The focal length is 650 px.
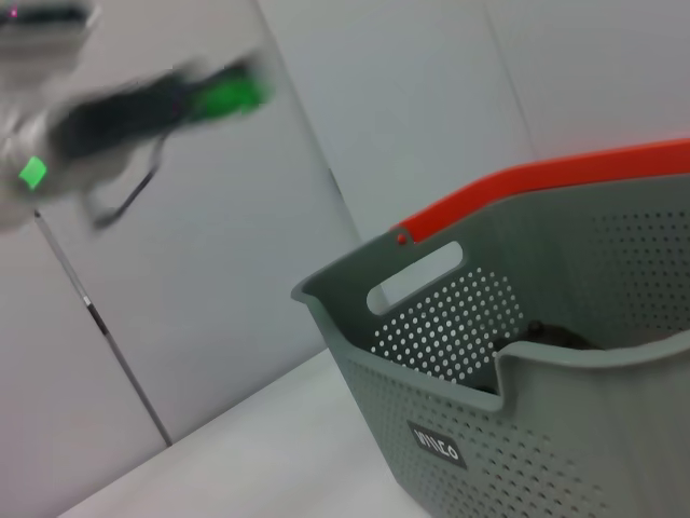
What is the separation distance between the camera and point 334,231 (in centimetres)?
96.7

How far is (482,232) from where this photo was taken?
616mm

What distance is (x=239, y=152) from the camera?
2.947 feet

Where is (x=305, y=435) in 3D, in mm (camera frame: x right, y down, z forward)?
(-51, 195, 731)

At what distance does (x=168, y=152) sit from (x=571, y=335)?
554 millimetres

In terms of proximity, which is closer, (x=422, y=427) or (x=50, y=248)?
(x=422, y=427)

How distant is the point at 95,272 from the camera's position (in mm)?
840

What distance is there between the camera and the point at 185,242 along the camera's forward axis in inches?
34.68

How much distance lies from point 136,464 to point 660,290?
68.5cm

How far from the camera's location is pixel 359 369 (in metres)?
0.470

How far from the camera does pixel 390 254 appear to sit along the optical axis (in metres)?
0.587

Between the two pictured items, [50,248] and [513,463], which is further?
[50,248]

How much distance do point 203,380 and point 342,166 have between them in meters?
0.355

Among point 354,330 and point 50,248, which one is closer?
point 354,330

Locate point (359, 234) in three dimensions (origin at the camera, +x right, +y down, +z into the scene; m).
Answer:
(0.012, -0.040, 0.974)

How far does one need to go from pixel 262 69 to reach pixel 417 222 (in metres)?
0.416

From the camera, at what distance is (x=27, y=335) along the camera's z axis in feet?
2.676

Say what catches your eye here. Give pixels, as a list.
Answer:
- green block (229, 93)
